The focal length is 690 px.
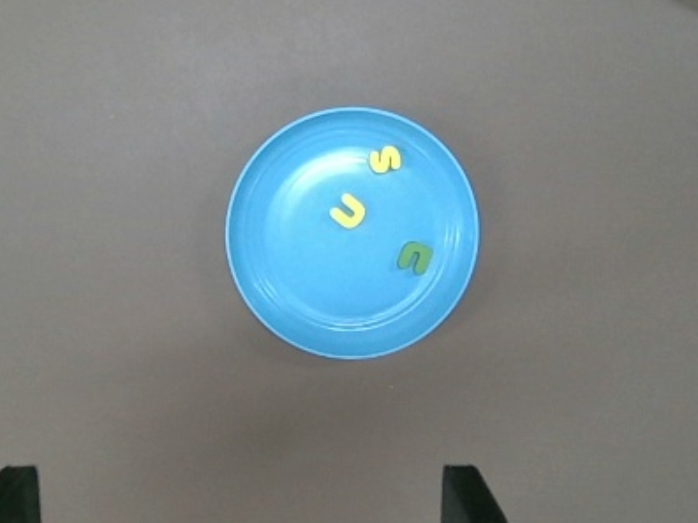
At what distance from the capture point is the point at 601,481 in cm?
60.4

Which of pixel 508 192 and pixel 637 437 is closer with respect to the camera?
pixel 508 192

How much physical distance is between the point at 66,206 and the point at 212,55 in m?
0.170

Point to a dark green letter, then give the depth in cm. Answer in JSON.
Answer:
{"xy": [413, 257], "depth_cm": 55.7}

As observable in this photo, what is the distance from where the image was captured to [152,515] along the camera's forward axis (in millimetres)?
573

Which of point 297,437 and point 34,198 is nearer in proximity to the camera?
point 34,198

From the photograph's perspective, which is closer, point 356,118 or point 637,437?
point 356,118

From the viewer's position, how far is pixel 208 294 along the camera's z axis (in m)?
0.553

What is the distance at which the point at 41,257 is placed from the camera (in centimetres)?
53.5

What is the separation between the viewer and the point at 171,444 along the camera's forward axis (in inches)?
22.30

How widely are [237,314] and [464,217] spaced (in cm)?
19.8

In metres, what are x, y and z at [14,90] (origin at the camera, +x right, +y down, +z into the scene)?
(-0.266, -0.136, 0.515)

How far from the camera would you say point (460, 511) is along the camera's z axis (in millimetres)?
137

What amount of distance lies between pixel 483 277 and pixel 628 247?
0.396 feet

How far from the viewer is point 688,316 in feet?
1.940

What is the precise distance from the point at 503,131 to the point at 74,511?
18.70 inches

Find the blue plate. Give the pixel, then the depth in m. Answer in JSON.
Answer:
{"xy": [298, 268], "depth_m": 0.549}

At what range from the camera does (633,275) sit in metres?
0.583

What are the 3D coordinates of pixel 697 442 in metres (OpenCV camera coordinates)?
(0.290, 0.151, 0.607)
